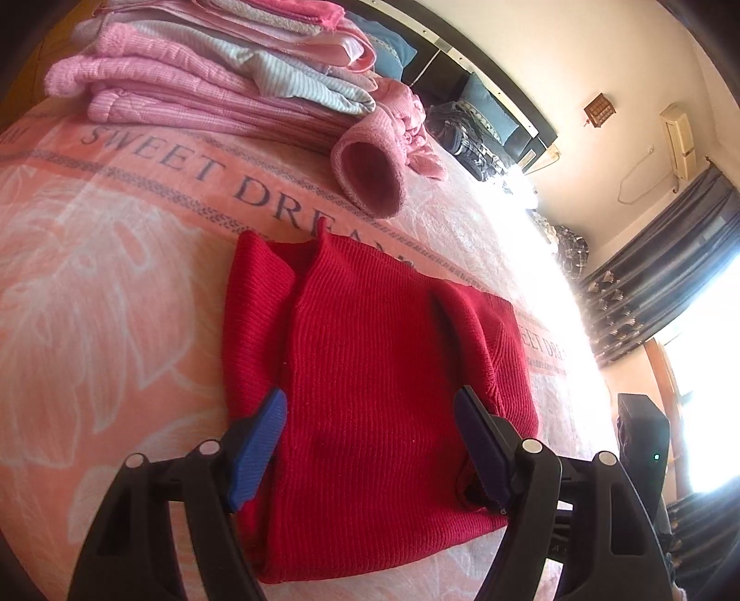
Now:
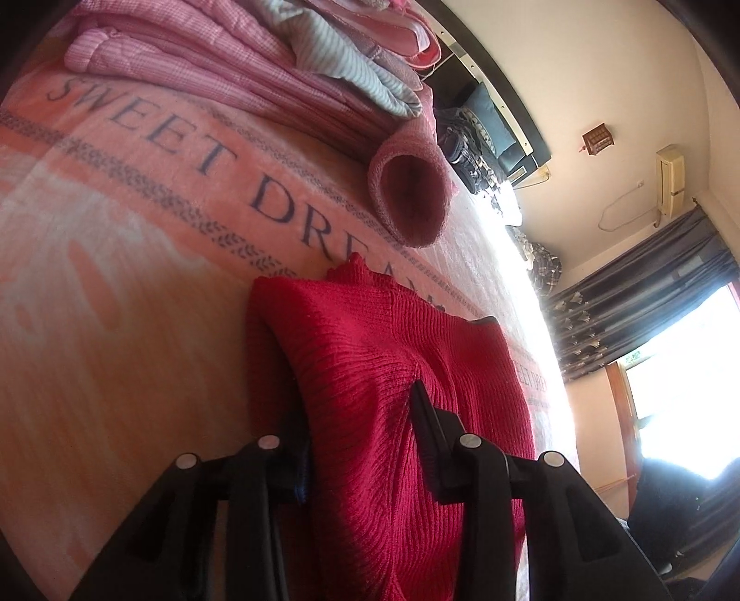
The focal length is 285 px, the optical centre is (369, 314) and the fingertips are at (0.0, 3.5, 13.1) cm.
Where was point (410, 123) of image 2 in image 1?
[366, 118]
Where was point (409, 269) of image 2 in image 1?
[378, 235]
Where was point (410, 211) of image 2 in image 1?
[373, 188]
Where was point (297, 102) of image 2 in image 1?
[270, 120]
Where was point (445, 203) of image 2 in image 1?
[396, 175]
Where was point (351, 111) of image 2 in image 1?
[315, 118]
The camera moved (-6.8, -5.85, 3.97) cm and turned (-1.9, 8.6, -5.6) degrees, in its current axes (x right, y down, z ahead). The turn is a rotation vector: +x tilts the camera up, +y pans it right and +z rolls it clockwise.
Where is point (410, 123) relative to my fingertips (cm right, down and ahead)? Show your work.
Same point in image 1: (366, 118)
Lens distortion: too large to triangulate
Depth by eye ~ 24.4 cm
Right of the camera ~ 4.3 cm
Down from the camera ~ -19.8 cm
Offset = (right, down, depth) - fingertips = (4.3, -19.8, 24.4) - (0.0, 3.5, 13.1) = (4.3, -23.3, 11.3) cm
Would the fingertips close on that exact spot? no
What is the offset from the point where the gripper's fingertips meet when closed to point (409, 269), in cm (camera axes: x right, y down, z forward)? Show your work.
Same point in image 1: (378, 235)
Lens distortion: small
Corrected for the turn = (378, 235) rotated by (1.9, -8.6, 5.6) degrees = (343, 224)
Shift in x = 343 - 409 = -66 px
Pixels from centre = 343 - 369 = -26 px
Depth = (focal length * move right - pixels from centre * move ahead) / shift = (285 * (-6.8) - (-26) * 3.97) / (-66) = (-1938 - (-103.22)) / (-66) = -1834.78 / (-66) = 27.8 cm
Right of the camera = (x - centre x) * depth / focal length = (409 - 369) * 27.8 / 285 = 3.9 cm
Down from the camera = (y - centre y) * depth / focal length = (269 - 314) * 27.8 / 285 = -4.4 cm
Offset = (right, down, depth) - fingertips = (3.9, -4.4, 27.8) - (0.0, 3.5, 13.1) = (3.9, -7.9, 14.7) cm
Would the fingertips close on that exact spot? no
